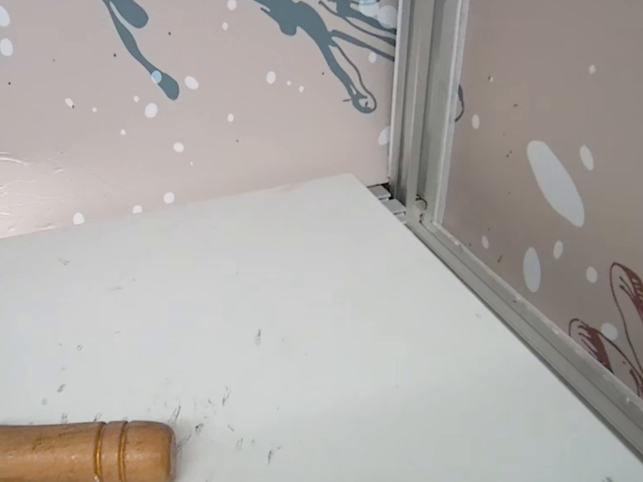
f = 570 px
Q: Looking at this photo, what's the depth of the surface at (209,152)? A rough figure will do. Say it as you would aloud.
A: Fifty-one centimetres
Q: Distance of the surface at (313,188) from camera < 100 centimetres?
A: Yep
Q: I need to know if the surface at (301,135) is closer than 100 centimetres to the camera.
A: Yep
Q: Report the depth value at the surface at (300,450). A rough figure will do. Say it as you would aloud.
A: Twenty-seven centimetres
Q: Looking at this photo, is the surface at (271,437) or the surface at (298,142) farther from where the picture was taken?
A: The surface at (298,142)
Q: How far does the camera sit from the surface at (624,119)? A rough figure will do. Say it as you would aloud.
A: Thirty-six centimetres
